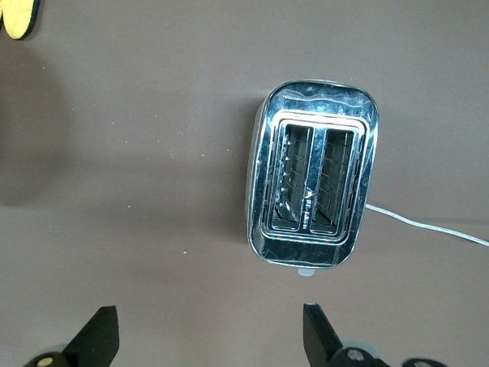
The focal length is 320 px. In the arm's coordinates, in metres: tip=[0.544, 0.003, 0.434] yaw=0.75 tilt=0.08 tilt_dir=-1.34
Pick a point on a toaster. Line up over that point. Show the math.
Toaster: pixel (315, 195)
Where the gripper would land: (232, 185)
Gap right in the picture ≈ 0.113 m
Gap up in the picture ≈ 0.013 m, ignoring height (the point only appears below the landing spot because of the viewpoint)
Picture right, in the arm's axes = (cos(yaw), sin(yaw)) = (cos(0.75), sin(0.75)) = (0.732, 0.682)
Picture up, in the arm's axes = (-sin(yaw), cos(yaw)) = (-0.682, 0.732)
Move = gap right * picture right + gap up * picture up = 0.113 * (0.732, 0.682) + 0.013 * (-0.682, 0.732) = (0.074, 0.087) m
New position = tip + move = (0.544, 0.003) + (0.074, 0.087) = (0.618, 0.090) m
Distance to move = sqrt(0.074^2 + 0.087^2) = 0.114 m
Lined up before the move (within 0.02 m)? 0.114 >= 0.02, so no
